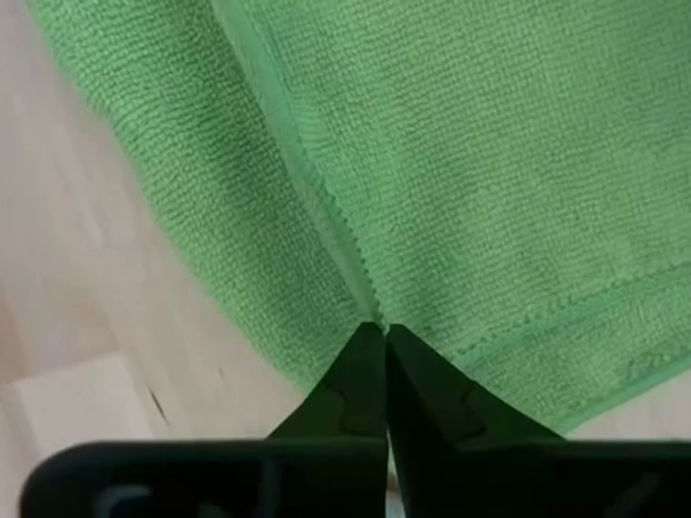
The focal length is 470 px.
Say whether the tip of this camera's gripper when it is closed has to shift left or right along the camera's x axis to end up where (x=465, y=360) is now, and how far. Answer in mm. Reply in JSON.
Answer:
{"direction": "right", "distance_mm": 24}

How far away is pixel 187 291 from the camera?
145mm

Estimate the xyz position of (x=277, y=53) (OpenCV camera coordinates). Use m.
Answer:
(-0.019, -0.056, 0.127)

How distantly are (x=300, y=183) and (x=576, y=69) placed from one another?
8.0 centimetres

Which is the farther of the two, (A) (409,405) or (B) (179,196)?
(B) (179,196)

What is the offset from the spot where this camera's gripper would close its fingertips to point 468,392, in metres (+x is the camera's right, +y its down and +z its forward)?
(0.009, 0.001, -0.037)

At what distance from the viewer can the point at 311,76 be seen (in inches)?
5.01

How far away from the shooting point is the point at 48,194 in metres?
0.144

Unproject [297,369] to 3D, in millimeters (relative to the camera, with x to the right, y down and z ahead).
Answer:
(-14, 33, 140)

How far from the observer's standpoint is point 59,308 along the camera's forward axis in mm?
149

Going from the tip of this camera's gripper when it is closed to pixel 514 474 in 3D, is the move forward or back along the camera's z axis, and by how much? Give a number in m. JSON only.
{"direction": "back", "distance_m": 0.066}

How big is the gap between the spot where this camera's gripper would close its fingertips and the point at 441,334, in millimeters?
30

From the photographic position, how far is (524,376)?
135mm

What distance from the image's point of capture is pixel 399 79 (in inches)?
4.97

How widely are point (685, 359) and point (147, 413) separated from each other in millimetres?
165

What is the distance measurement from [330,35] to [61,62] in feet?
0.249

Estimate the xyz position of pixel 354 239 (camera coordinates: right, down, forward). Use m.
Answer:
(0.003, -0.005, 0.132)

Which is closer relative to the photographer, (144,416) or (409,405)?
(409,405)

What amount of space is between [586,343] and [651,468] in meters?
0.108

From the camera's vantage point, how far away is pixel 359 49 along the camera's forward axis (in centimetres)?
12.6

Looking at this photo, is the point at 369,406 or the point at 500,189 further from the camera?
the point at 500,189

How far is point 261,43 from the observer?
0.417 feet

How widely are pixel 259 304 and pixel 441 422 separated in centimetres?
8.3

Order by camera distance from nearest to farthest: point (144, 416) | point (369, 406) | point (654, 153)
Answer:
point (369, 406), point (654, 153), point (144, 416)

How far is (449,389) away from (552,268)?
0.074 m

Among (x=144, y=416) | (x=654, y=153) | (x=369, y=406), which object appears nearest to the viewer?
(x=369, y=406)

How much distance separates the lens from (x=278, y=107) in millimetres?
129
